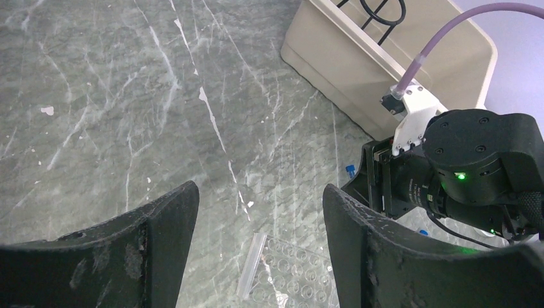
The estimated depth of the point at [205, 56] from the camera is 405 millimetres.
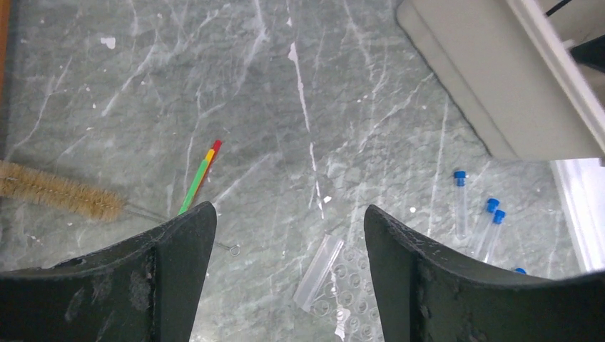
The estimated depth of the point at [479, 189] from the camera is 406 millimetres.
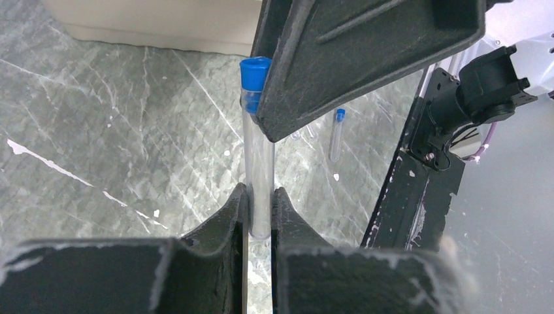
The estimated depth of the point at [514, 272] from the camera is 453 millimetres.
